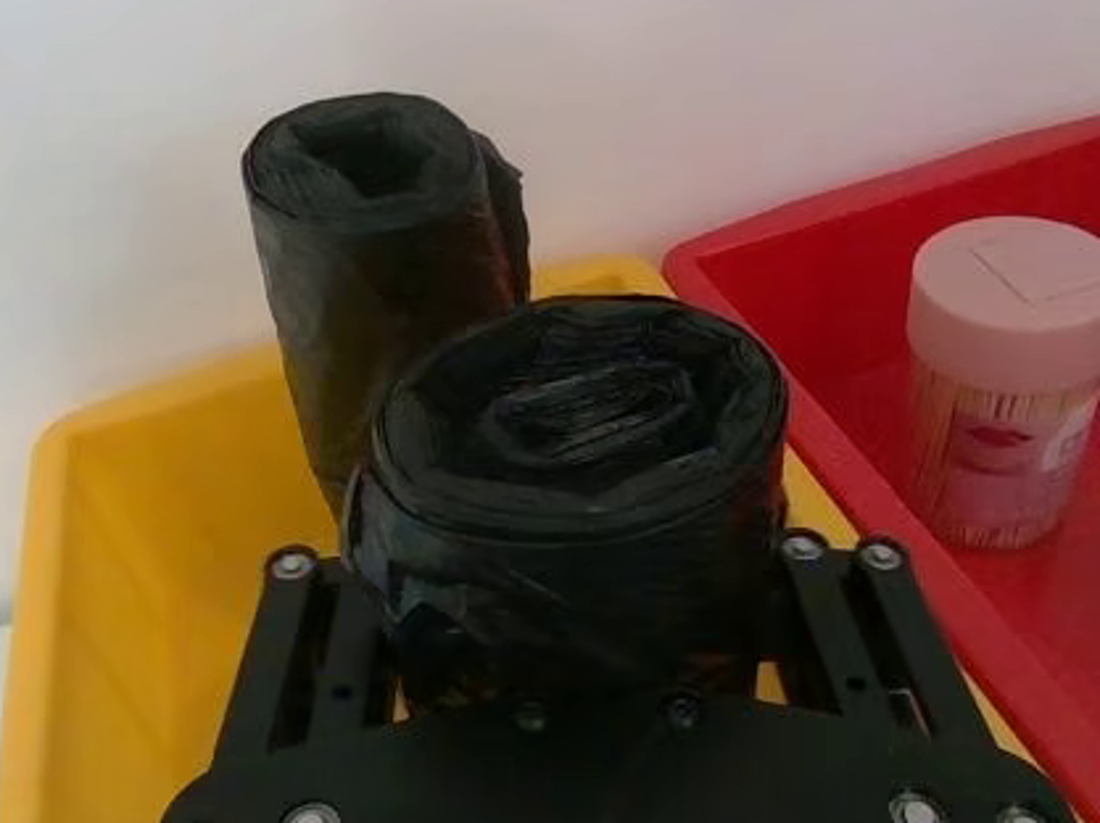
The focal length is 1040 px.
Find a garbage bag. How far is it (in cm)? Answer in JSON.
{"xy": [389, 233], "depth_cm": 16.7}
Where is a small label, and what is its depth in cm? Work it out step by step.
Position in the image: (1011, 470)
Opposite edges: (946, 473), (1080, 458)
Apparent size = sqrt((1080 - 946)**2 + (473 - 458)**2) = 135 px
Real size ~ 3.5 cm
Depth = focal length * real size / apparent size = 1040 * 3.5 / 135 = 27.0 cm
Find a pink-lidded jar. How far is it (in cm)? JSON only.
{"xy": [1016, 299], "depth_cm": 25.8}
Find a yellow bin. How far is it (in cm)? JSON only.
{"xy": [167, 486], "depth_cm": 31.1}
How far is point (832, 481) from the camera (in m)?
0.238
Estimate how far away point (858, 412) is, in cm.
34.9
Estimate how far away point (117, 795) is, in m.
0.238
